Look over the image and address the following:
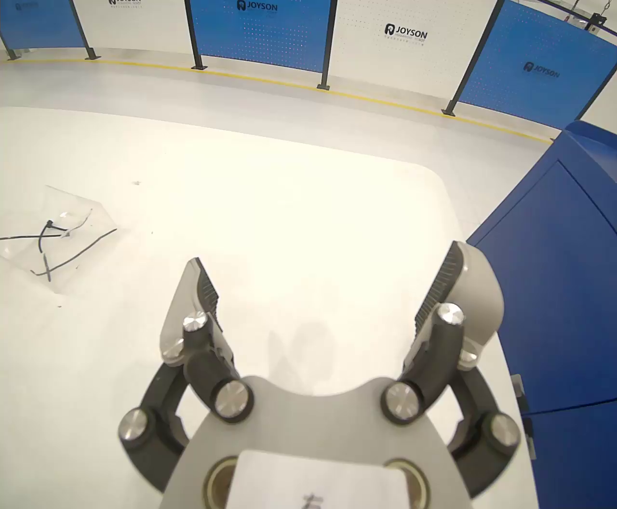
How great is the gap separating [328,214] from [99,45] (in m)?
3.984

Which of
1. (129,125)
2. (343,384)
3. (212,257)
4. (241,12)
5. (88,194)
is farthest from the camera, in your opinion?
(241,12)

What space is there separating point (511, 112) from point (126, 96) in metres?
3.982

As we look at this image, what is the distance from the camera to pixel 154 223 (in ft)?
0.899

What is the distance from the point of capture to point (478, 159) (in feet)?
6.430

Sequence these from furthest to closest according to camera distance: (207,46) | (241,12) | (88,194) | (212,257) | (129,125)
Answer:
(207,46) → (241,12) → (129,125) → (88,194) → (212,257)

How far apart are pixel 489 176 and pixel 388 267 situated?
2085 millimetres

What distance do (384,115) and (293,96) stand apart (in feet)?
3.156

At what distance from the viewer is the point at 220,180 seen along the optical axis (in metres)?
0.337

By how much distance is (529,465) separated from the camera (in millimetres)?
162

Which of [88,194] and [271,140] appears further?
[271,140]

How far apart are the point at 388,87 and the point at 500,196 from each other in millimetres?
1746

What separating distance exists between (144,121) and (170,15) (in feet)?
9.658

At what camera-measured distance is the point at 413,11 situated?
6.525ft

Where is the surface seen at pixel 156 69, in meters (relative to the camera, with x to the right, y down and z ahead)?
(-1.815, -1.932, 2.404)

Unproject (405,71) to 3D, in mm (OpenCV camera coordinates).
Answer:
(947, -1804, 2386)

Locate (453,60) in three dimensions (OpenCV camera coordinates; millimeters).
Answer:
(1392, -1825, 2231)

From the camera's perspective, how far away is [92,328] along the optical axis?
0.190m

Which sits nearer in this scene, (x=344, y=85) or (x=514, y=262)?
(x=514, y=262)

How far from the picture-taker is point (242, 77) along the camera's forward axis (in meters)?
2.519

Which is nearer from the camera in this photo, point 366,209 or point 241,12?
point 366,209

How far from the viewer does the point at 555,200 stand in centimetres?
27.7

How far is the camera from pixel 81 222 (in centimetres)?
25.9
